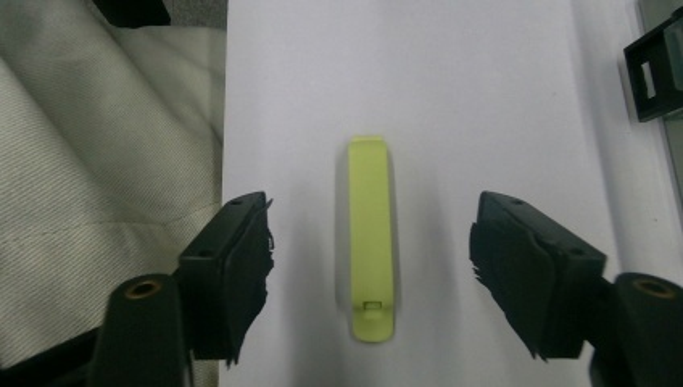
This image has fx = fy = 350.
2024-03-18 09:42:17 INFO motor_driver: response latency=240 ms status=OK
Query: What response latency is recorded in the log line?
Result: 240 ms
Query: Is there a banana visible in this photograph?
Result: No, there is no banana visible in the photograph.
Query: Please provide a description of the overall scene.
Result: A slender yellow-green object rests on a white surface between two black gripper fingers. Pale fabric with folds and a seam lies along the left side. Part of a dark object is visible near the upper right edge.
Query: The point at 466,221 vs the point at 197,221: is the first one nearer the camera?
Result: yep
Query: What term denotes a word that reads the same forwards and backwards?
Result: A palindrome
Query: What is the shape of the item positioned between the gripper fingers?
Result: The item is long, narrow and approximately rectangular, with a rounded lower end.
